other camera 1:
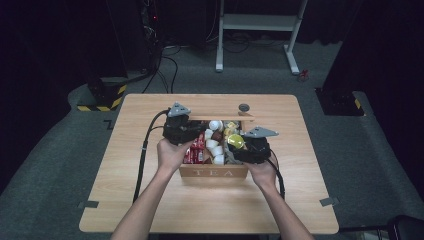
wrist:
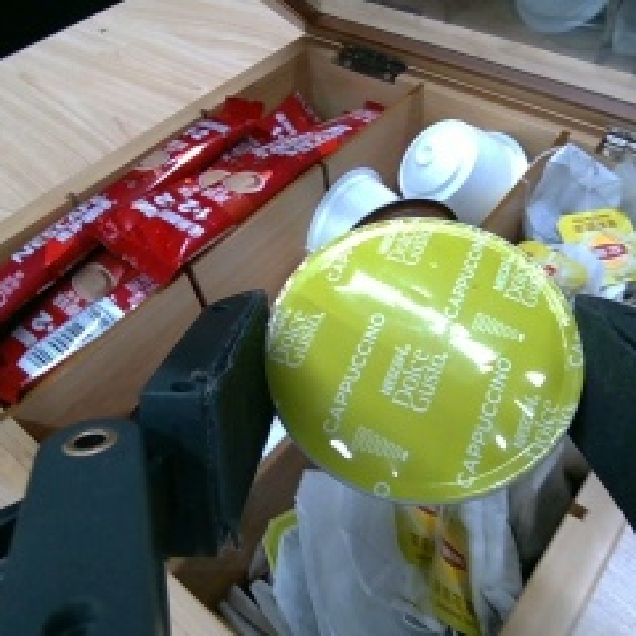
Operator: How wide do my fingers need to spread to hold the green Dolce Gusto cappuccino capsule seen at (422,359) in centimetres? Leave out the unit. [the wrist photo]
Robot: 4.7
